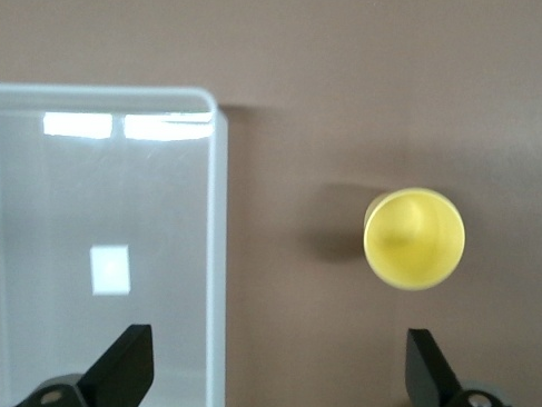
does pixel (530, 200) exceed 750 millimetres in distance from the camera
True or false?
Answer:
false
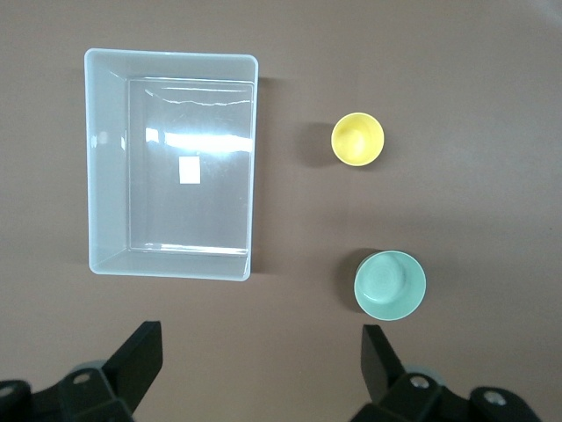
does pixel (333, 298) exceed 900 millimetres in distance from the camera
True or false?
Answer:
false
